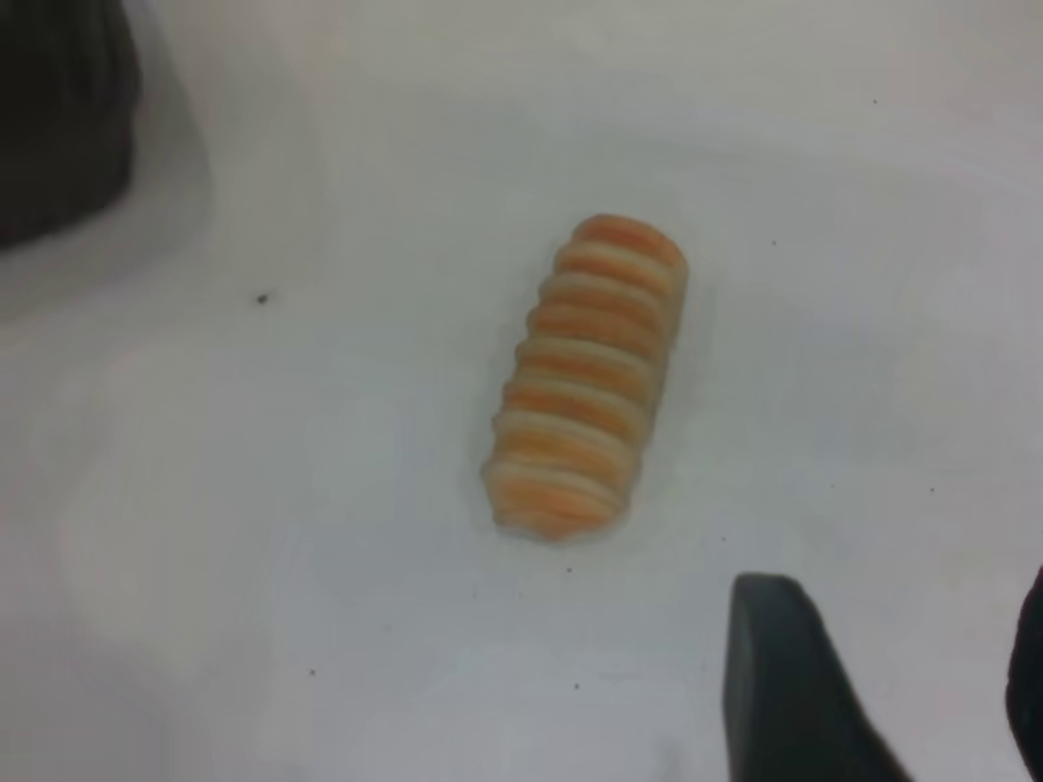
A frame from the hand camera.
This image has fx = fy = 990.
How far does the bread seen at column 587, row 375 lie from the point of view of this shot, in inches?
I'd say 15.7 in.
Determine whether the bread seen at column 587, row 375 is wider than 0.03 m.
yes
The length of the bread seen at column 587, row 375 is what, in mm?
around 143 mm
